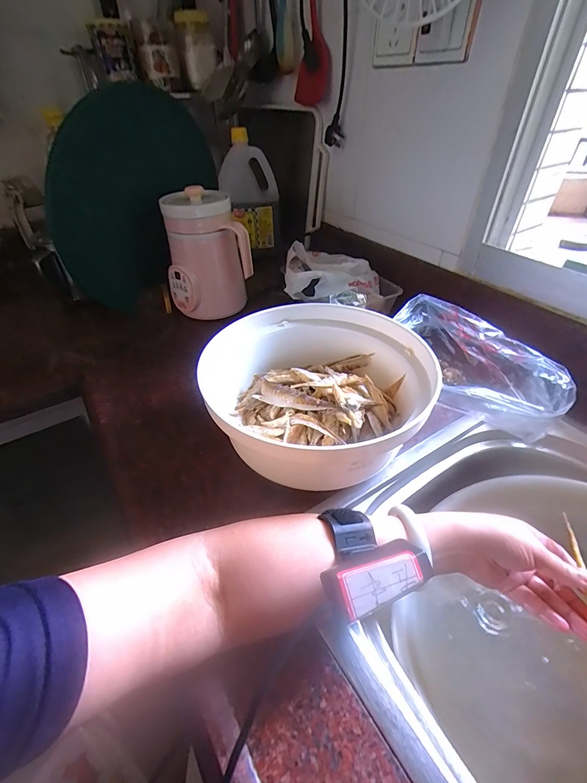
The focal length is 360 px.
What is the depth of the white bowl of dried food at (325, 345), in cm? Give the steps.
Opposite edges: (196, 384), (442, 384)
Actual size ≈ 27.8 cm
Size in the image = 442 − 196 = 246 px
Distance from the camera = focal length × actual size / size in the image = 360 × 27.8 / 246 = 40.7 cm
